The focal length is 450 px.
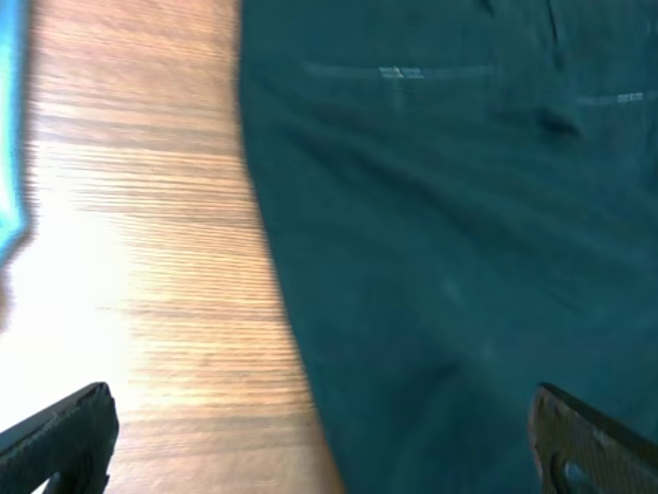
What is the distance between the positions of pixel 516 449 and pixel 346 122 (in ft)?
0.773

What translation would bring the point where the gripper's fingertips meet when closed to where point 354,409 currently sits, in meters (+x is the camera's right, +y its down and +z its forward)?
(0.016, 0.059, 0.158)

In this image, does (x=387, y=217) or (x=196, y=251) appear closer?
(x=196, y=251)

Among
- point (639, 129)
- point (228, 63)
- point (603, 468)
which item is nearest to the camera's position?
point (603, 468)

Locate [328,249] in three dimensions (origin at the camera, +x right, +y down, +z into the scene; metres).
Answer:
(-0.001, 0.001, 0.262)

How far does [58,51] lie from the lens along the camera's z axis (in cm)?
23.1

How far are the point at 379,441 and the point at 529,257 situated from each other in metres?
0.168

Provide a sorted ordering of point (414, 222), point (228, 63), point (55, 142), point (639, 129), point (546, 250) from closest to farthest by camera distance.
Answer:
1. point (55, 142)
2. point (228, 63)
3. point (414, 222)
4. point (546, 250)
5. point (639, 129)

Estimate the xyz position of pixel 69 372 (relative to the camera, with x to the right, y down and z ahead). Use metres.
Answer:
(-0.126, 0.061, 0.212)

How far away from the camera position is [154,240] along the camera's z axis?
234 millimetres

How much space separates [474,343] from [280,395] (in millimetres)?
133

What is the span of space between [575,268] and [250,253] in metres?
0.243

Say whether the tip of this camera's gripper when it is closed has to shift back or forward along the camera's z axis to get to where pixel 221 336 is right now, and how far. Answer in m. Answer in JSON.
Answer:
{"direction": "forward", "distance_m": 0.143}

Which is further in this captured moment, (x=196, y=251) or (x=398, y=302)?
(x=398, y=302)

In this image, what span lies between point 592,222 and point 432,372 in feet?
0.596

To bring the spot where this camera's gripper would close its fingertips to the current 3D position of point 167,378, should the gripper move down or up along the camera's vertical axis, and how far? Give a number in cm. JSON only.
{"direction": "down", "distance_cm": 3.3}

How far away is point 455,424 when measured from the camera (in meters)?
0.280

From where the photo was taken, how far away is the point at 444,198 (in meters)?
0.297

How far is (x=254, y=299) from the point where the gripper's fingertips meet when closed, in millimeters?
157

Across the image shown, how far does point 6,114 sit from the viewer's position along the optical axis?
8.28 inches

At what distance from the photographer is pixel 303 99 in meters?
0.273

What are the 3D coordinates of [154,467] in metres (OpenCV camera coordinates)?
(-0.087, 0.109, 0.218)

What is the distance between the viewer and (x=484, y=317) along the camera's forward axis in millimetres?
299

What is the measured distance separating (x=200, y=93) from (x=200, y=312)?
123 mm

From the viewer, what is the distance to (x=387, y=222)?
0.279m

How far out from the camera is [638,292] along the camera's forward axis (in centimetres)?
34.9

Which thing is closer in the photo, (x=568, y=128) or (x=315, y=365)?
(x=315, y=365)
